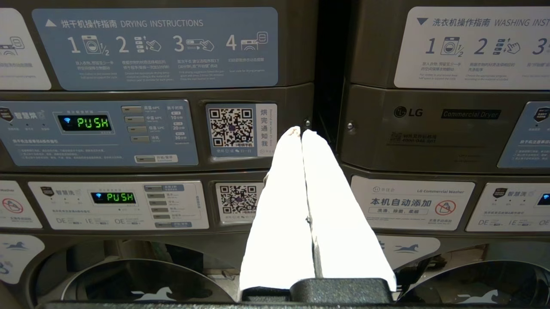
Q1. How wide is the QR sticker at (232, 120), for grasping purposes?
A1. About 6.2 centimetres

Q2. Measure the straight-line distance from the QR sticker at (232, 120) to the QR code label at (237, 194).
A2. About 13.5 centimetres

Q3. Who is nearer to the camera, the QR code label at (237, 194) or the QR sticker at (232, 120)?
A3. The QR sticker

